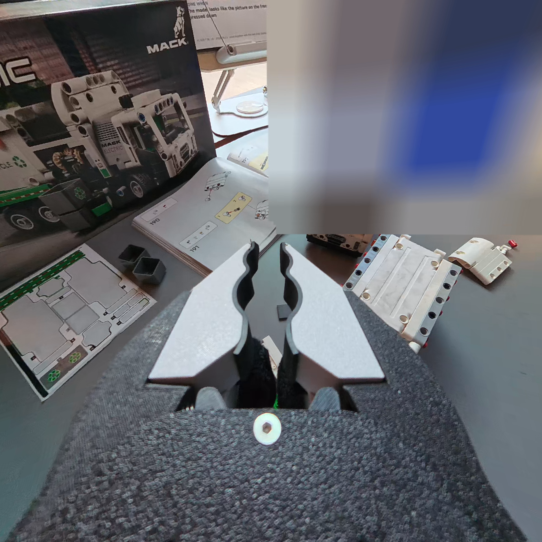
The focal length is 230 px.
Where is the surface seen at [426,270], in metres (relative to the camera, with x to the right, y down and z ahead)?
(0.137, -0.001, 0.199)

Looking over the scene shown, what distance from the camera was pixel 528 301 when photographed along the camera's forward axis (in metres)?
0.252

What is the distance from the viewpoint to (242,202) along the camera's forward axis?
12.96 inches

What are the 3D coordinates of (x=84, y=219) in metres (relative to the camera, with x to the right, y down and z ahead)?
(-0.232, -0.064, 0.283)

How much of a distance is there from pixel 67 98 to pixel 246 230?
8.48 inches

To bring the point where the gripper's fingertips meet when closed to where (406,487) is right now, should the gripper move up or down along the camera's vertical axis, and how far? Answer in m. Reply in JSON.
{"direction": "down", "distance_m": 0.054}

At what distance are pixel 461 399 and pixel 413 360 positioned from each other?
0.196 meters

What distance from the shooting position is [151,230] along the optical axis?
30.4 centimetres

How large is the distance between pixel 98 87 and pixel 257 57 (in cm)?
26.3

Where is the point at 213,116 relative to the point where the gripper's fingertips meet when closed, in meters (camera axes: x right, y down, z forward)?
(-0.128, -0.328, 0.352)

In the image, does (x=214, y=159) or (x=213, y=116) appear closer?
(x=214, y=159)

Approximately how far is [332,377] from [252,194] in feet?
1.013

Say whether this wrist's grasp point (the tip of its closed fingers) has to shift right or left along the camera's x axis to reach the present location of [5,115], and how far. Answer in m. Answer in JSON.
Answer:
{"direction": "left", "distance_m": 0.227}

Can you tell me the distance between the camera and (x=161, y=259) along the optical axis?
11.06 inches

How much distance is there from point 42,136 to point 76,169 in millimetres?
37

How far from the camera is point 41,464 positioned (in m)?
0.170

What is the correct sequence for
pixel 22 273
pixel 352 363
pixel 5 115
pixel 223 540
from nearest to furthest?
1. pixel 223 540
2. pixel 352 363
3. pixel 5 115
4. pixel 22 273

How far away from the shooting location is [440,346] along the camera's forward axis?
0.223 metres

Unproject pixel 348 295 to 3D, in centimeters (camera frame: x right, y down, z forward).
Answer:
(3.2, 1.0, 9.5)

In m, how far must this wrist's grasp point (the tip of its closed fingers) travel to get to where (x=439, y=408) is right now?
0.115

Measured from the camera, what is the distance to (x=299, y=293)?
0.313 feet

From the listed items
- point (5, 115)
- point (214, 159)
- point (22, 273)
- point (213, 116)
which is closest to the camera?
point (5, 115)

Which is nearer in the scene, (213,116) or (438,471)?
(438,471)

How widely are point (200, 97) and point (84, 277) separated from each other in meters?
0.283

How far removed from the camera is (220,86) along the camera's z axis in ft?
1.449

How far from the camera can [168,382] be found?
0.207 feet

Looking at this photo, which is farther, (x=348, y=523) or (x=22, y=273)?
(x=22, y=273)
